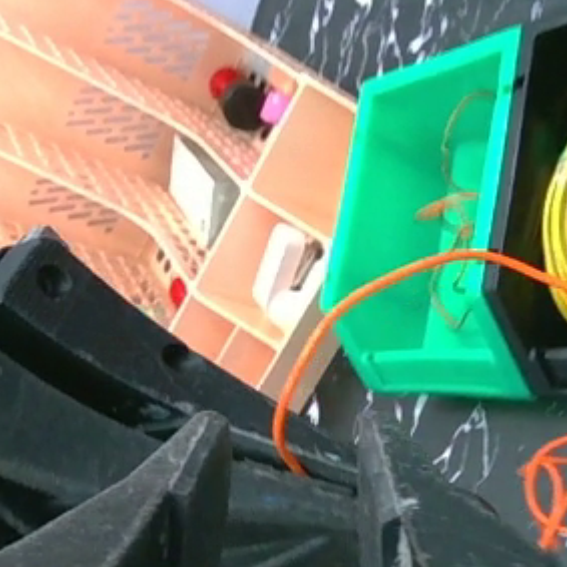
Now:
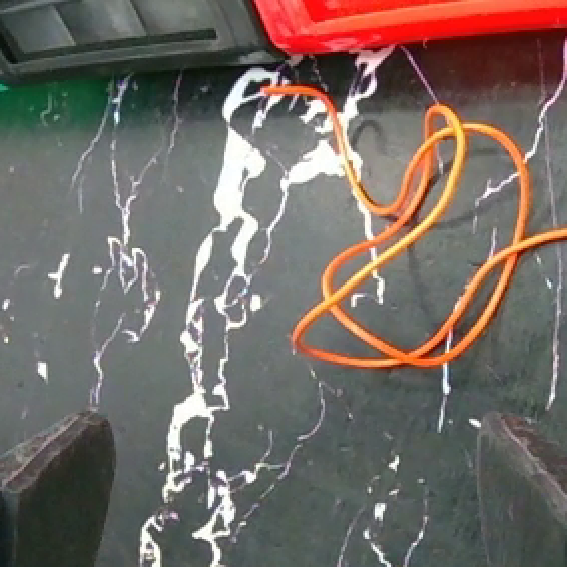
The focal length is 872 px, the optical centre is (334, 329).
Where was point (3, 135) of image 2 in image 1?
[510, 421]
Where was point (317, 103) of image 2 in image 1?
out of view
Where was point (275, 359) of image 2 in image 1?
out of view
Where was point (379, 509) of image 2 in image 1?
out of view
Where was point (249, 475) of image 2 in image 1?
out of view
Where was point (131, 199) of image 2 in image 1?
out of view
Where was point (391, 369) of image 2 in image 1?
out of view
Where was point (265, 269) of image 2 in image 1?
out of view
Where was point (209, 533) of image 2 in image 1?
out of view
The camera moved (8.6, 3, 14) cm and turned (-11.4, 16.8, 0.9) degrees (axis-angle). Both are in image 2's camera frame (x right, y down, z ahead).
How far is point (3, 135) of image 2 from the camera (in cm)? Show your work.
In image 1: (510, 421)
Lens distortion: small
Corrected for the turn = (510, 421) rotated by (11.4, -16.8, -0.9) degrees = (251, 245)
Parallax in x = 251 - 3 = 248 px
Pixels from centre = 251 - 334 = -83 px
Depth = (focal length * move right - pixels from centre * move ahead) / parallax = (872 * 8.6 - (-83) * 14) / 248 = (7499.2 - (-1162)) / 248 = 8661.2 / 248 = 34.9 cm
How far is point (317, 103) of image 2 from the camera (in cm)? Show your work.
In image 1: out of view, so can't triangulate
Depth by eye ~ 25.8 cm
